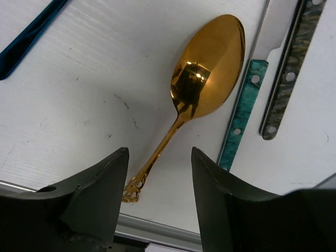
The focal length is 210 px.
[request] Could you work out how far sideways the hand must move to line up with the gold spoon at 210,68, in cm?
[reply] 3.3 cm to the right.
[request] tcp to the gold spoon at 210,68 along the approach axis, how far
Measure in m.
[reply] 0.031 m.
